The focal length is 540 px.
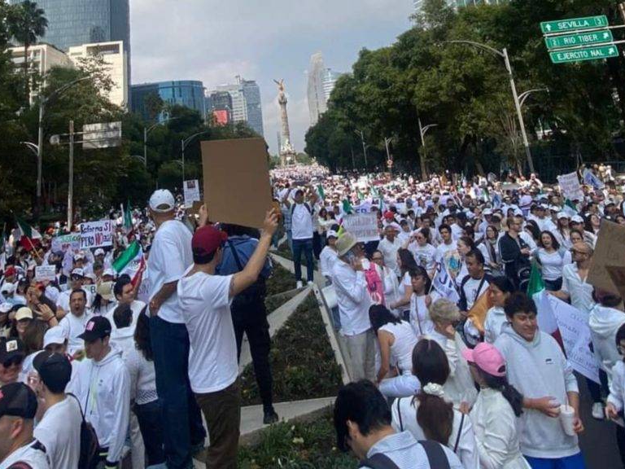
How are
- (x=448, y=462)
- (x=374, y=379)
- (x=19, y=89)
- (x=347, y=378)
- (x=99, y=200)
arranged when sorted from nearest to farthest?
(x=448, y=462) → (x=374, y=379) → (x=347, y=378) → (x=19, y=89) → (x=99, y=200)

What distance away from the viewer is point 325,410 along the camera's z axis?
5.52m

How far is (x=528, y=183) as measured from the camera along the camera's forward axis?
21.8 meters

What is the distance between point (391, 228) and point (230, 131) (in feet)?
227

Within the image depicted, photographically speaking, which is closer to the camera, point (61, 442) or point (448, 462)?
point (448, 462)

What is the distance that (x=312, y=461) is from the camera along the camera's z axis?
14.7ft

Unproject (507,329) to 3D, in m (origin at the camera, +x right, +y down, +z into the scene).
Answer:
(1.35, 0.66, 3.83)

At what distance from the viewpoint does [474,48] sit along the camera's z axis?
115ft

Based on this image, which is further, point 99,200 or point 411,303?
point 99,200

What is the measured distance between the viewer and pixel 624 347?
341 centimetres

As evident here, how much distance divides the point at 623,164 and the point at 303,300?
2312cm

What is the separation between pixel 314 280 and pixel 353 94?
45129 mm

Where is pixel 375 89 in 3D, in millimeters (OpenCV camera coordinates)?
(5003, -11541, 43383)

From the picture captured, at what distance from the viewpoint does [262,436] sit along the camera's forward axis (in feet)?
15.8

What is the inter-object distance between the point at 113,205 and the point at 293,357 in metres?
41.7

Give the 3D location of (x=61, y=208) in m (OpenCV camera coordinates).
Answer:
(-20.46, -2.16, 42.82)

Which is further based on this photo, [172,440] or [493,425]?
[172,440]

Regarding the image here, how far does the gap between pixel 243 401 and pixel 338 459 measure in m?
1.98

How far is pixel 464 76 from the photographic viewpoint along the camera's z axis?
35.5 meters

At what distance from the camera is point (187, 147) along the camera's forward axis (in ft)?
199

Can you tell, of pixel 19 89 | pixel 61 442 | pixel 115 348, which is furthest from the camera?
pixel 19 89

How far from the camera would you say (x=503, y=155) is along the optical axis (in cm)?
3598

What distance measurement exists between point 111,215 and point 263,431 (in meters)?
32.4
